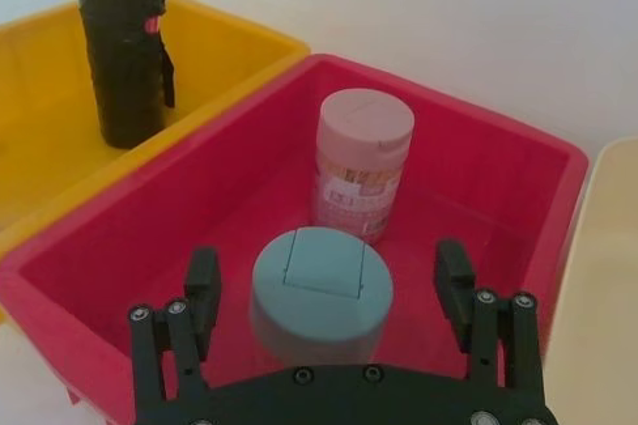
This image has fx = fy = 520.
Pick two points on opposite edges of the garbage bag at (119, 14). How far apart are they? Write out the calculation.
True size ≈ 4.8 cm
Edge pixels: (81, 17), (163, 11)
Size in the image = √((163 − 81)² + (17 − 11)²) = 82 px
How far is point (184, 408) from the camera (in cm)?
10.5
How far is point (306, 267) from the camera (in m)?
0.182
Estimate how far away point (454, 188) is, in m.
0.331
